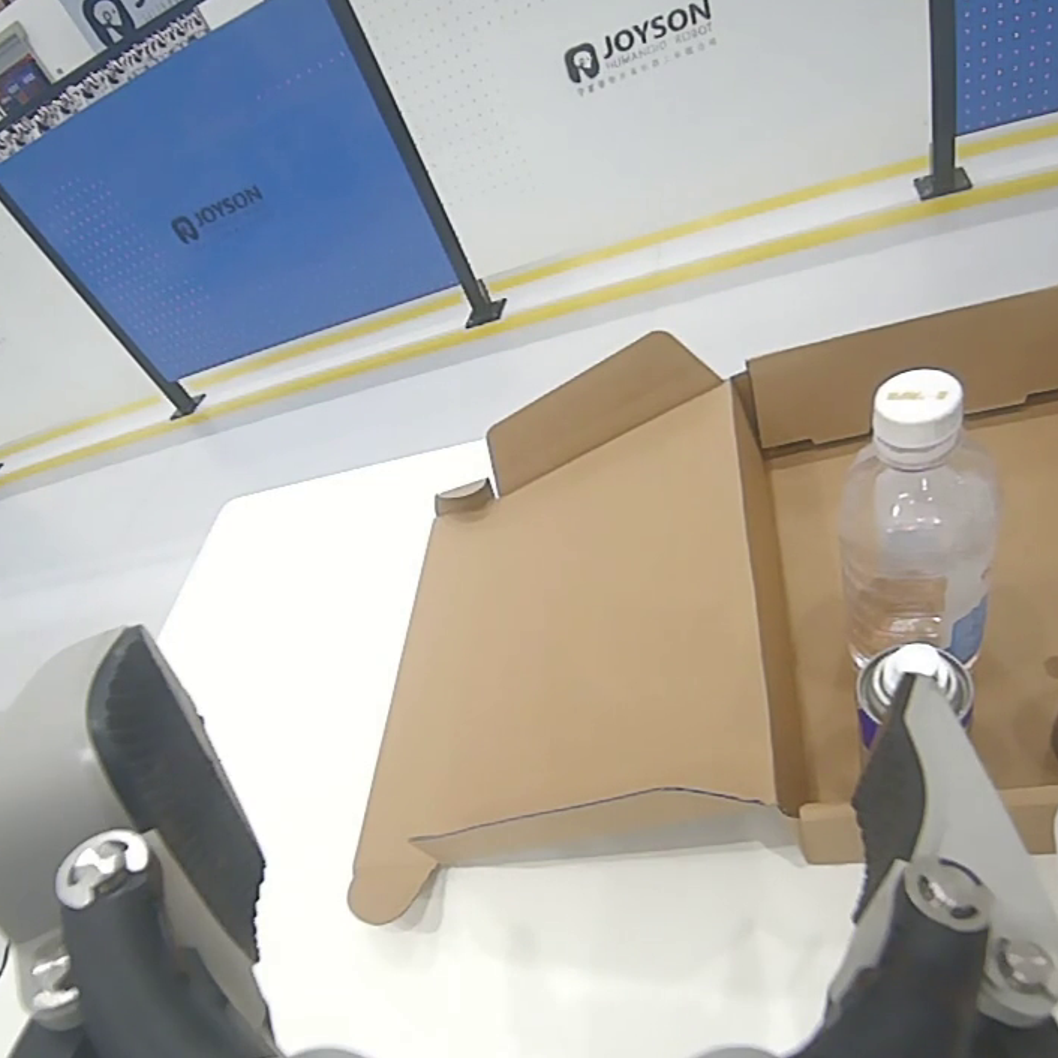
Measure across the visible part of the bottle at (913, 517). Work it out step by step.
Physical size ≈ 6.0 cm
Edge pixels: (839, 517), (997, 517)
Size in pixels = 997 − 839 = 158 px
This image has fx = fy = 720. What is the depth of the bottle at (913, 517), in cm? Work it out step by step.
Depth = focal length × physical size ÷ size in pixels = 720 × 6.0 ÷ 158 = 27.3 cm
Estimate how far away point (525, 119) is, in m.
2.098
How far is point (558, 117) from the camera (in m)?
2.086
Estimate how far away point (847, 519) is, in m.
0.300
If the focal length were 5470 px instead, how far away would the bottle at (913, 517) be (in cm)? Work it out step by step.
Depth = focal length × physical size ÷ size in pixels = 5470 × 6.0 ÷ 158 = 207.7 cm
